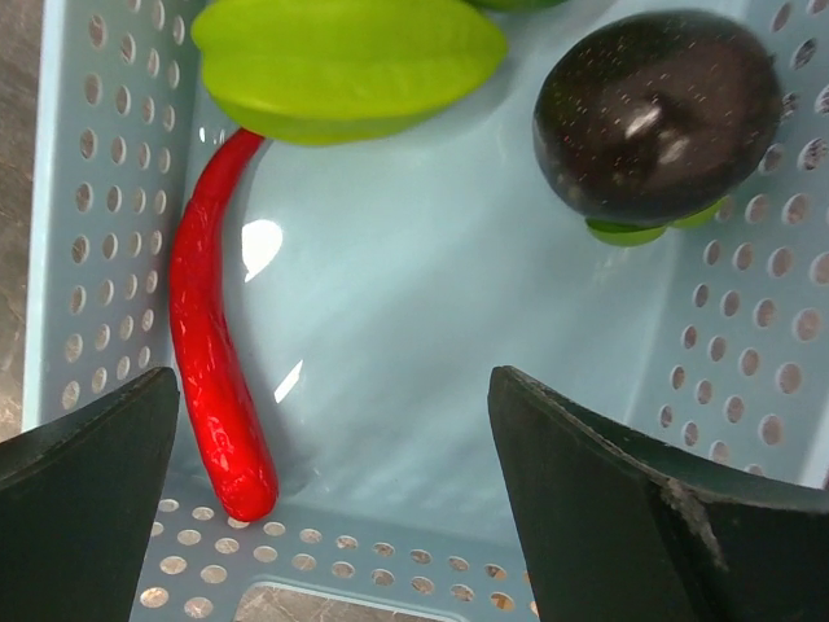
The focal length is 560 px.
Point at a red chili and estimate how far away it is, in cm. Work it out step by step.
Location: (236, 454)
Endpoints: (213, 154), (228, 511)
Span in the image = √((228 − 213)² + (511 − 154)²) = 357 px
Real span ≈ 13.4 cm
Depth = focal length × real span / span in the image = 560 × 13.4 / 357 = 21.0 cm
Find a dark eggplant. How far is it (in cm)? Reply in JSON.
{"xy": [658, 109], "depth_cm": 15.0}
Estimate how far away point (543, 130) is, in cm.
17.1
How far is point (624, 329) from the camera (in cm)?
21.5
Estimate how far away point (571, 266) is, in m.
0.21
